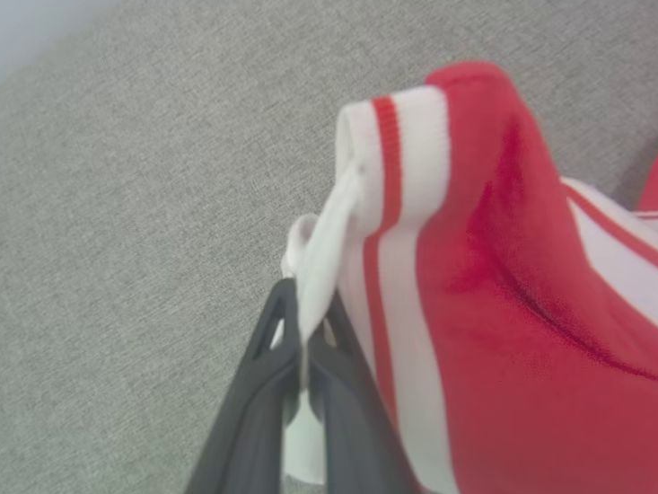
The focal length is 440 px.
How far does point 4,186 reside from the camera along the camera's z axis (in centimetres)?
22.2

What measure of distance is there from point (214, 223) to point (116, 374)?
75mm

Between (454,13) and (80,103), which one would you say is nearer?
(454,13)

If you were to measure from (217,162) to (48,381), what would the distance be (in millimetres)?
121

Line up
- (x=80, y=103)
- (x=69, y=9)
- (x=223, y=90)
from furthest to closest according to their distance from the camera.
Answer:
(x=69, y=9)
(x=80, y=103)
(x=223, y=90)

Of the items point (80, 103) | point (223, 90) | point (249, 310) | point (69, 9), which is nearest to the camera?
point (249, 310)

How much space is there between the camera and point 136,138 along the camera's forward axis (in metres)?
0.210

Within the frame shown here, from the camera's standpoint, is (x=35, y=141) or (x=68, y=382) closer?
(x=68, y=382)

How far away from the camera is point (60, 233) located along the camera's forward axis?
204 mm

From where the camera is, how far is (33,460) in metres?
0.175

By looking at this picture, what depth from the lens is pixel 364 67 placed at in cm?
19.3

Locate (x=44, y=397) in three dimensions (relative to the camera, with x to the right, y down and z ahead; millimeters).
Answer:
(-123, 65, 181)

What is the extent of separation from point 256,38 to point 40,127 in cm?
12.7

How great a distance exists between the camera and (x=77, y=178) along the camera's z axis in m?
0.211

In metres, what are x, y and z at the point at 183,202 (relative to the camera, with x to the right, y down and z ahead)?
(-0.065, -0.020, 0.193)

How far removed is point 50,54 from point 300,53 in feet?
0.518

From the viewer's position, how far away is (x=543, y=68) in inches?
6.91

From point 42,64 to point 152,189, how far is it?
12.7 cm

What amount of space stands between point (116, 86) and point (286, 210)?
12.5 cm

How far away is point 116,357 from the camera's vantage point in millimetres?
179

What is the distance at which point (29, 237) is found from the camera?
0.207 metres

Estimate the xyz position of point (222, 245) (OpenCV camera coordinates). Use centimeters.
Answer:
(-4.5, -0.1, 18.3)
